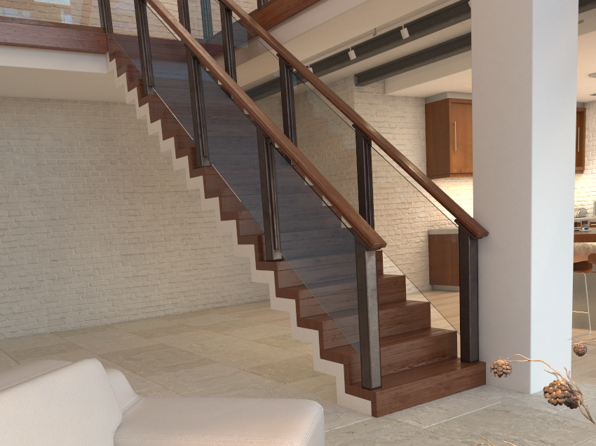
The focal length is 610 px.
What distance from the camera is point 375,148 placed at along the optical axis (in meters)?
8.81

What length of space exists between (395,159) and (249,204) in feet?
3.66

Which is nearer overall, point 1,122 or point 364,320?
point 364,320

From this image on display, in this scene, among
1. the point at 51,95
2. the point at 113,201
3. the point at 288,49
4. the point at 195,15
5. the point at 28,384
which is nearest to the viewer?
the point at 28,384

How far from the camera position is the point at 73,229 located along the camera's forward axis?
794 cm

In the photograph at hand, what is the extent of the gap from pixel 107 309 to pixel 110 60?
10.4ft

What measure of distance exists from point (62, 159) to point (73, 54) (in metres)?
1.66

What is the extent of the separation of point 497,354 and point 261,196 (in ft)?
6.55

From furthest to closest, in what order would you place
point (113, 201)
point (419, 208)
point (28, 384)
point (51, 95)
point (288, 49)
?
point (113, 201), point (51, 95), point (288, 49), point (419, 208), point (28, 384)

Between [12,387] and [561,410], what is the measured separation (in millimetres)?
2996

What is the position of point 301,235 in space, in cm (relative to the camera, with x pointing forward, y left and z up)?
(416, -2, -9)

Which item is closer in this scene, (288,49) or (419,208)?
(419,208)

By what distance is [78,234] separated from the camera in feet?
26.2

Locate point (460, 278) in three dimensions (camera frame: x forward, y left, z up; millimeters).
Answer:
(4142, -1096, -372)

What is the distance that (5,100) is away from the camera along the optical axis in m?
7.61

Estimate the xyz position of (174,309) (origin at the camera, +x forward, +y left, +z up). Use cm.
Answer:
(865, 177, -122)

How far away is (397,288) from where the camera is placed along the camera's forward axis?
183 inches

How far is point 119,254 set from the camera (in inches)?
325

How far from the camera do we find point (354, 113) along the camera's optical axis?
199 inches

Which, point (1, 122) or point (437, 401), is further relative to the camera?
point (1, 122)

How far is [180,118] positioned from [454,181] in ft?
17.6

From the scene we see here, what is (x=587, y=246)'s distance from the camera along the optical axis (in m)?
5.72

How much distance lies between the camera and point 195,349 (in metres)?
6.00
